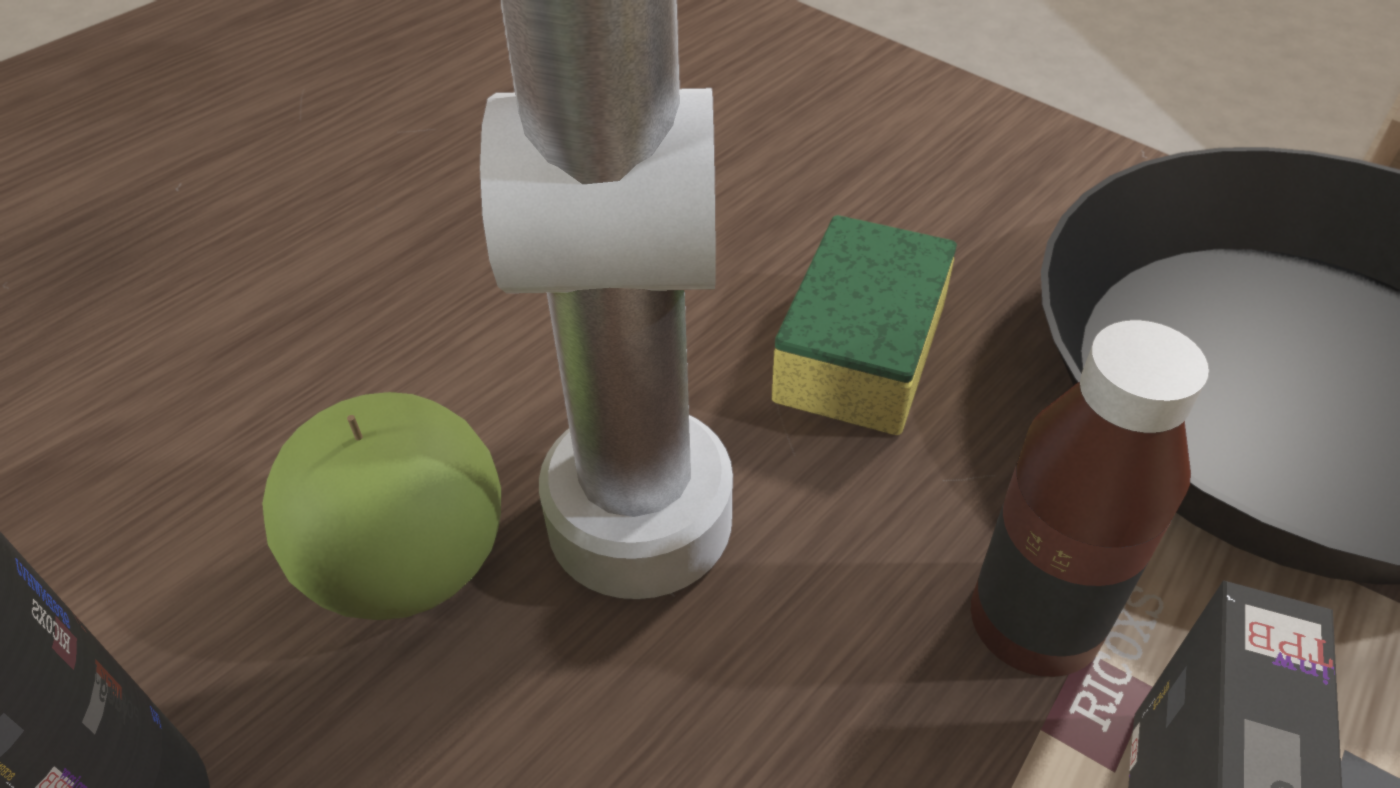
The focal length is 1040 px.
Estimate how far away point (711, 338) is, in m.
0.482
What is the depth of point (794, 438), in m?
0.441
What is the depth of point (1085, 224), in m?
0.475
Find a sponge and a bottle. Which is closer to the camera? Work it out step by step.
Sponge: at (862, 324), depth ≈ 43.0 cm
Bottle: at (1089, 501), depth ≈ 29.6 cm
Compare the depths: 29.6 < 43.0
Closer: bottle
